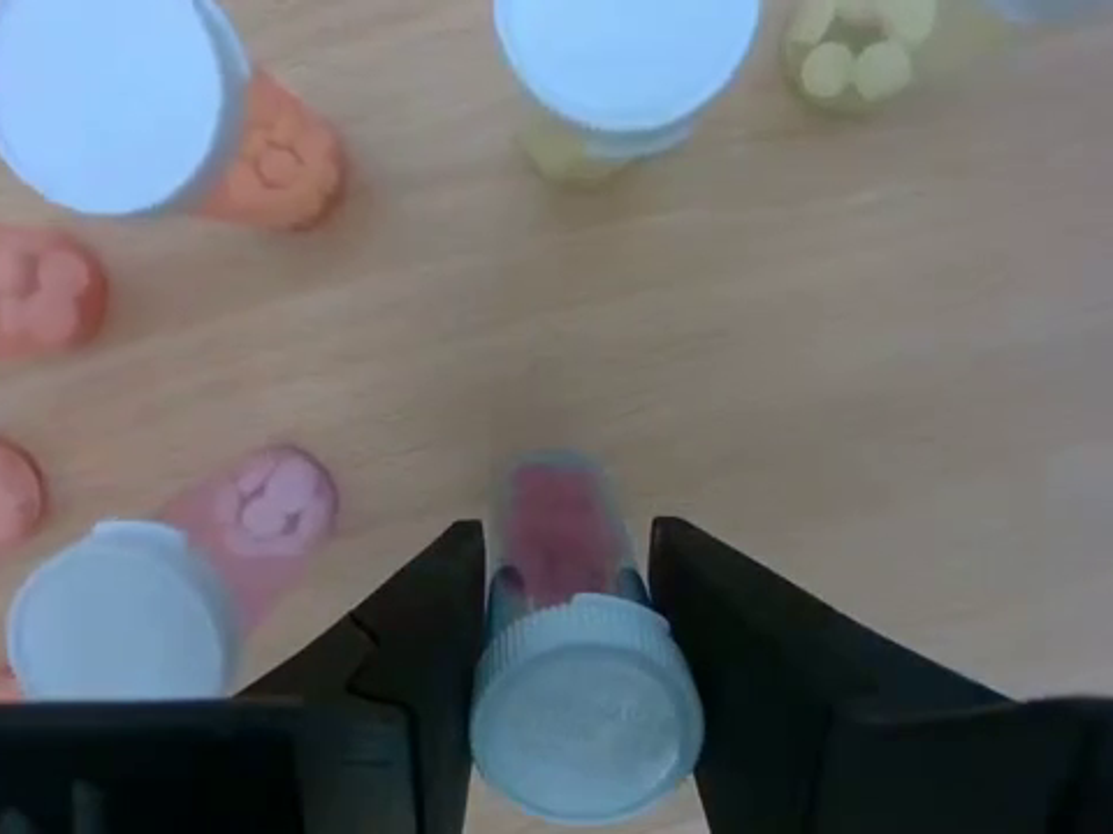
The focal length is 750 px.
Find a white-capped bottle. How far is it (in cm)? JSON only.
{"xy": [576, 672], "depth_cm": 8.0}
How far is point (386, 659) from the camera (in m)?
0.07
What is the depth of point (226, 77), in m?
0.08
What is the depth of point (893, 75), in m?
0.12
